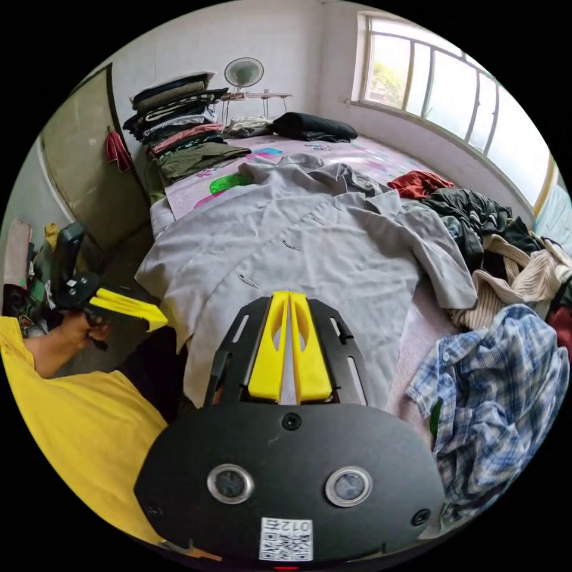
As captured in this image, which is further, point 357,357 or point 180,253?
point 180,253

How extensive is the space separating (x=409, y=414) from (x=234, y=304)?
0.896 ft

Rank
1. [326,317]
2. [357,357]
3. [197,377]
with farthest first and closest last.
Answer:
[197,377]
[326,317]
[357,357]

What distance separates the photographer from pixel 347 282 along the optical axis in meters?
0.236

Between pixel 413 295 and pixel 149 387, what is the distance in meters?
0.560

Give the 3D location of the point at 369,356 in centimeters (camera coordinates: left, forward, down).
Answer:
(-10.0, 18.0, 7.9)

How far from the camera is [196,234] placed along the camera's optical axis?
273 mm

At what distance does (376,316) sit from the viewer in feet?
0.684

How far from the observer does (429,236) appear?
0.268m

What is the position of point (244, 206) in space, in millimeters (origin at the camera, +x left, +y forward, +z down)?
(86, 309, -171)

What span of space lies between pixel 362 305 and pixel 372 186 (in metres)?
0.375

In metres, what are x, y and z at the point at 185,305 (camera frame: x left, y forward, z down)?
(0.139, 0.205, 0.020)

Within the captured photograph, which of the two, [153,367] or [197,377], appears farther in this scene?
[153,367]

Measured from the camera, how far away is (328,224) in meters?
0.306

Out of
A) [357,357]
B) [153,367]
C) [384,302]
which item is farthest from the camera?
[153,367]

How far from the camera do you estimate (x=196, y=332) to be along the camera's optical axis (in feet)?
0.618

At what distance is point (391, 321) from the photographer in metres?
0.205

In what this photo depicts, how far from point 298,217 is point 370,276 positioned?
0.177m

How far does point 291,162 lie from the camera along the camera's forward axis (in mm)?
368

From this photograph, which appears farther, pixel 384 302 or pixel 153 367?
pixel 153 367

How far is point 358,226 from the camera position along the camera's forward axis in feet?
1.030

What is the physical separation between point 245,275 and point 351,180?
1.315 feet

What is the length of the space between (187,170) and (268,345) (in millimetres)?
657
